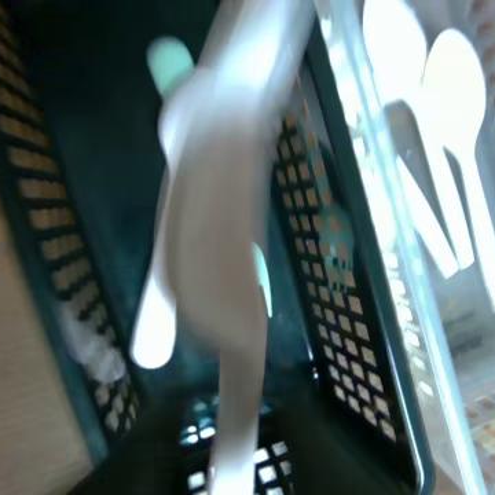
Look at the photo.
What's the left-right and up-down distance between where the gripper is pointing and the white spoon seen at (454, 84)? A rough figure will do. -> Right by 5 inches and up by 2 inches.
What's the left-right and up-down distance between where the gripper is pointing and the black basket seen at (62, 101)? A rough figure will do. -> Left by 3 inches and up by 2 inches.
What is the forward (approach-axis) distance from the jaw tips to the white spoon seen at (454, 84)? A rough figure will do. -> 8 inches.
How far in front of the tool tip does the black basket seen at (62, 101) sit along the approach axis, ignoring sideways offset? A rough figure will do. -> 6 inches.
